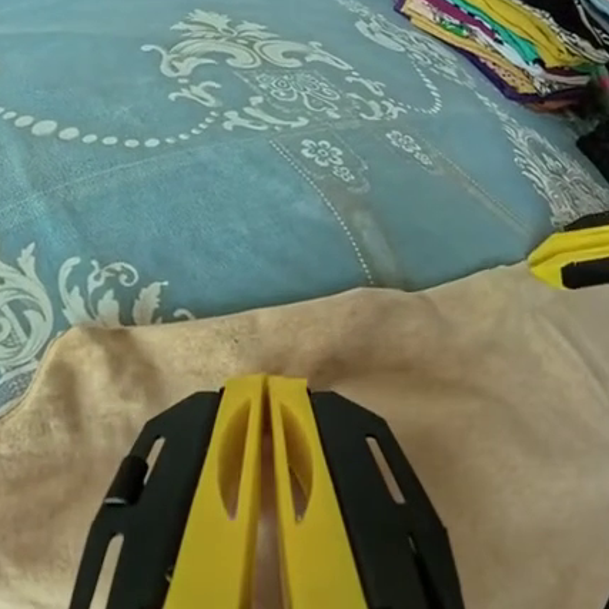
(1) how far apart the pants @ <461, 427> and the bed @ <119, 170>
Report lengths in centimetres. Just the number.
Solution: 47.9
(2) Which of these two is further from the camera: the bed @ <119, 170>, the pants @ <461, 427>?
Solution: bed
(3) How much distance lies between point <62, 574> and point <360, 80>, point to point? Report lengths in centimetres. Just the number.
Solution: 93.6
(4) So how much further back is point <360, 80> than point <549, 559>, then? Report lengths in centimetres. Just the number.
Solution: 48.7
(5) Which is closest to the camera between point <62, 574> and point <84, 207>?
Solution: point <62, 574>
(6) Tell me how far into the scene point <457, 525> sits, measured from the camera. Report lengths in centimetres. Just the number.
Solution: 31.0
